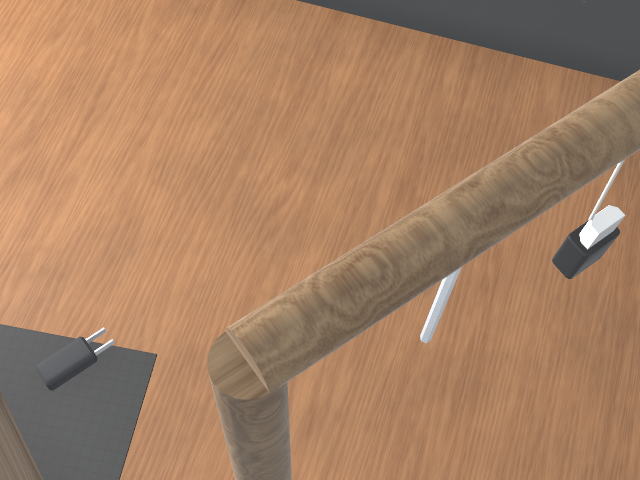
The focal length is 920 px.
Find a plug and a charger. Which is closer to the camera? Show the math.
Plug: at (588, 242), depth ≈ 40.7 cm
Charger: at (70, 360), depth ≈ 71.7 cm
Comparison: 40.7 < 71.7
Closer to the camera: plug
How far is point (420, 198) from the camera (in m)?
0.817
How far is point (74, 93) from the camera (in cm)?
86.7
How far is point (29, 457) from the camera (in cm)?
67.8
